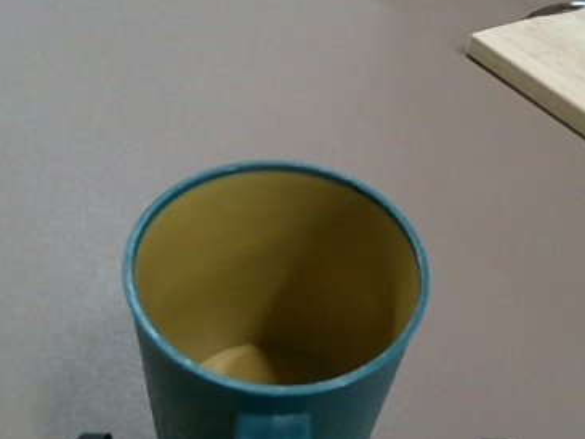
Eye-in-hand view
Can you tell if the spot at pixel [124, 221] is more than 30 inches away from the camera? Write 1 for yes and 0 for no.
0
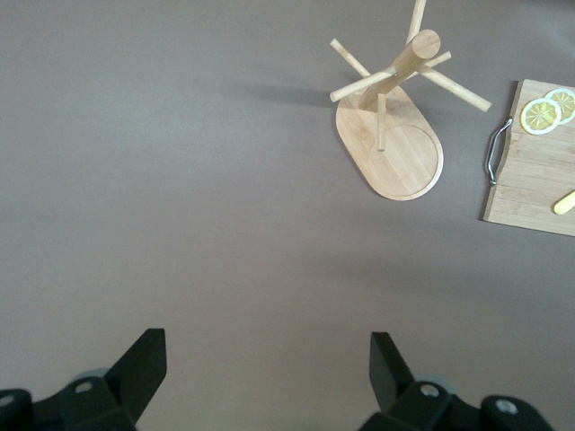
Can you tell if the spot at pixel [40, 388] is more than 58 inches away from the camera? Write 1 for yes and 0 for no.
0
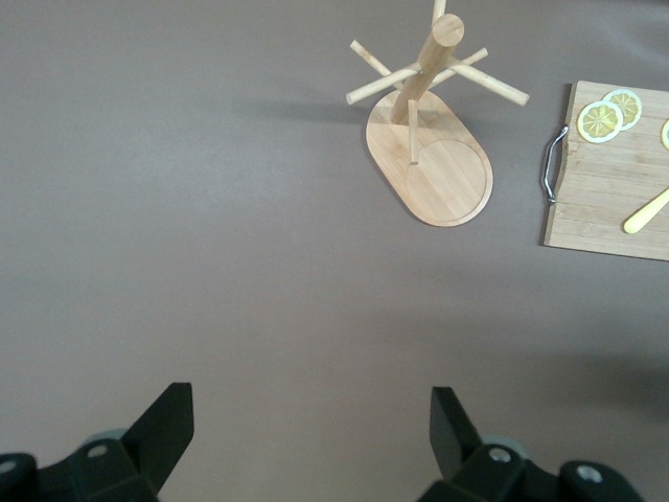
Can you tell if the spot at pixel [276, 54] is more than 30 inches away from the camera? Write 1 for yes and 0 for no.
0
